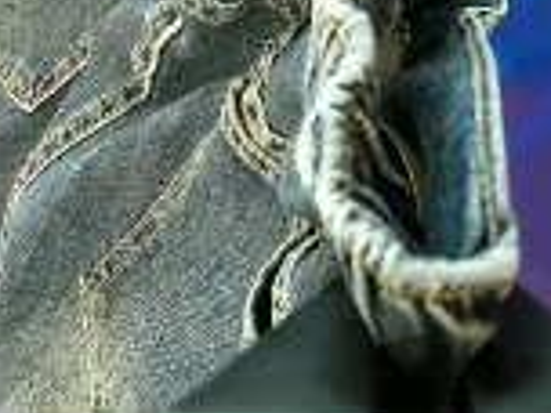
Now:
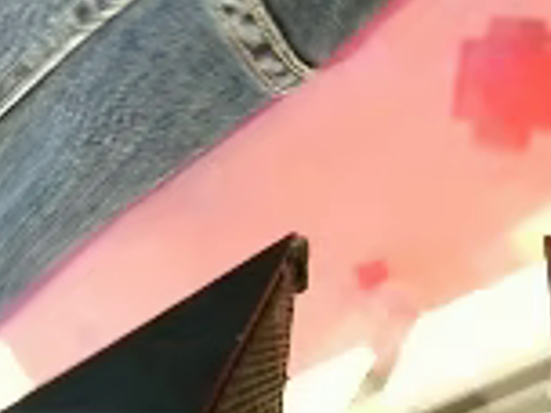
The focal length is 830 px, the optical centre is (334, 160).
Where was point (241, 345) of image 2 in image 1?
on the gripper
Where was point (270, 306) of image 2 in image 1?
on the gripper
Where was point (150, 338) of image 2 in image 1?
on the gripper
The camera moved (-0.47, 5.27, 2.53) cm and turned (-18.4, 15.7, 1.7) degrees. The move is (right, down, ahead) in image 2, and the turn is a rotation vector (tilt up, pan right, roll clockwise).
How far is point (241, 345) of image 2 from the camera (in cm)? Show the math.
Same point in image 1: it moves with the camera, so can't triangulate
Estimated depth ≈ 12.4 cm
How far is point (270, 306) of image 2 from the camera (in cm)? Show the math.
Same point in image 1: it moves with the camera, so can't triangulate
Estimated depth ≈ 13.8 cm
